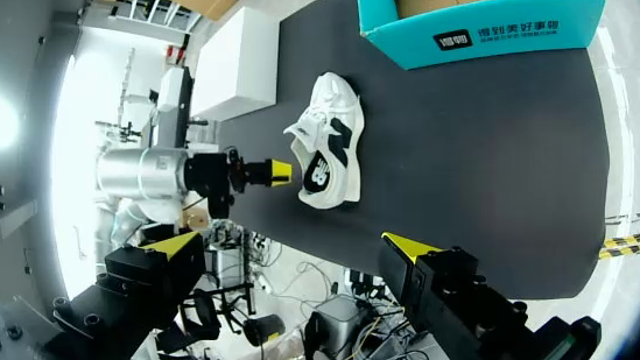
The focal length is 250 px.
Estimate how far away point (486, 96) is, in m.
0.308
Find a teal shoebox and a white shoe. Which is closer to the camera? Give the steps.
Teal shoebox: at (476, 21), depth ≈ 22.4 cm
White shoe: at (326, 132), depth ≈ 46.1 cm
Comparison: 22.4 < 46.1
Closer to the camera: teal shoebox
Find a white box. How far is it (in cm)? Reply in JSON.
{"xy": [238, 61], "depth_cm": 64.4}
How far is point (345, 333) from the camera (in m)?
0.930
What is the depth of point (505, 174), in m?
0.279
